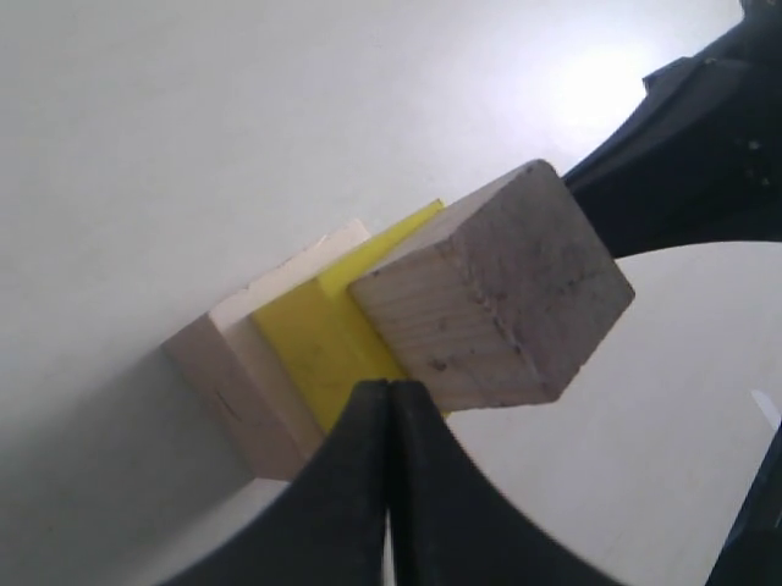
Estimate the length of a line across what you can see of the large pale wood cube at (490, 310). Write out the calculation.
True size ~ 6.5 cm
Opposite edges: (406, 370), (596, 237)
Size in pixels = sqrt((596 - 406)**2 + (370 - 237)**2) = 232 px
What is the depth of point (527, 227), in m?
0.15
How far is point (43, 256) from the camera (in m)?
0.27
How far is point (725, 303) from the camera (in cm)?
52.1
